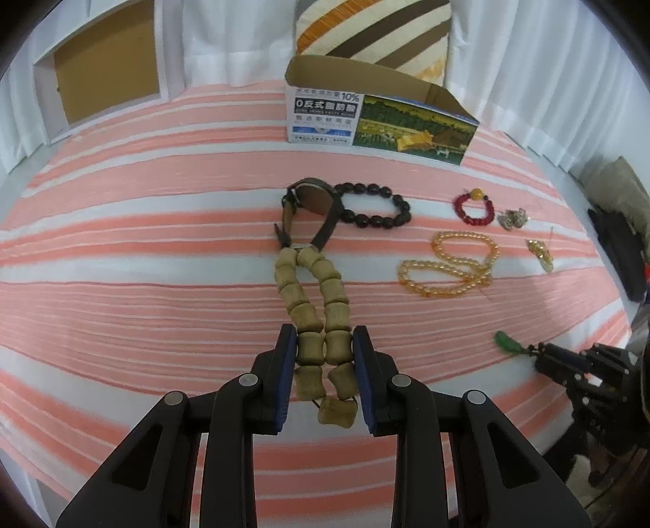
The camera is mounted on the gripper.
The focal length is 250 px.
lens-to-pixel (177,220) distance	0.197 metres.
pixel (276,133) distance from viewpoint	0.306 metres.
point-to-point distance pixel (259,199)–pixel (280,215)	0.029 metres.
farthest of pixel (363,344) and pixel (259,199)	Pixel (259,199).
